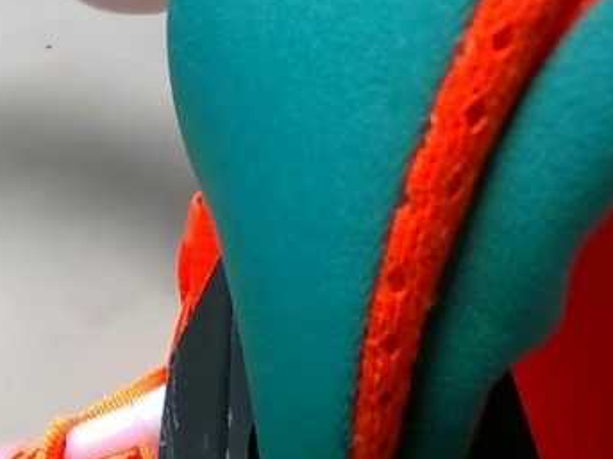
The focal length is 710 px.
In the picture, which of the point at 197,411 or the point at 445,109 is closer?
the point at 445,109

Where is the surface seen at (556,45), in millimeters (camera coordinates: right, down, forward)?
(20, -15, 57)

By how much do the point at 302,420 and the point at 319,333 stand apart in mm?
10

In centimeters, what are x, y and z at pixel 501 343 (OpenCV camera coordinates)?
(1.8, 1.0, 6.7)

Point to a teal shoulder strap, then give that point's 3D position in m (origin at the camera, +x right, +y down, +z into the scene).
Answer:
(319,227), at (0.001, 0.000, 0.067)

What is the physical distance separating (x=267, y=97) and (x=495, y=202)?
2.2cm

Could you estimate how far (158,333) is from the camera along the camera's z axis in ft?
0.967

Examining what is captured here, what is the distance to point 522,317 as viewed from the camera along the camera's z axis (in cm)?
6.5

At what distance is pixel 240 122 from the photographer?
0.221ft

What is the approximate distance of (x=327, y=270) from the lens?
0.221 ft

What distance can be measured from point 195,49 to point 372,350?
0.110ft

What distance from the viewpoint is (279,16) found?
6.2cm

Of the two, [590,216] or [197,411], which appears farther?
[197,411]

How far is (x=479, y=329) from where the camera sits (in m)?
0.067

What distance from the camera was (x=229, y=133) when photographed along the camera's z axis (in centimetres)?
6.9

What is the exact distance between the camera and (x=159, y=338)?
293 millimetres
